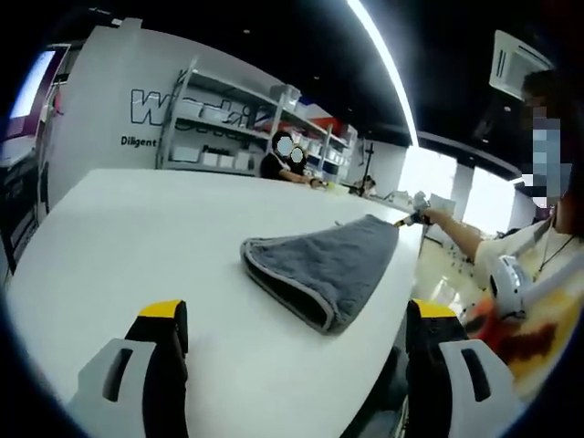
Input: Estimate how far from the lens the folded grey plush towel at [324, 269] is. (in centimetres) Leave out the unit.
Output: 24.2
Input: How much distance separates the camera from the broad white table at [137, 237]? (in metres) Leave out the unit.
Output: 0.211
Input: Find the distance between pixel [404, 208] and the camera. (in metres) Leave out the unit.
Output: 3.046
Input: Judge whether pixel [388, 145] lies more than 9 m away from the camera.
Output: no
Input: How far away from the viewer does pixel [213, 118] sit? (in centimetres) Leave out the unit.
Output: 219.4
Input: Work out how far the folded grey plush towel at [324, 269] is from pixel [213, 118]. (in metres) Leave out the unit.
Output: 2.669
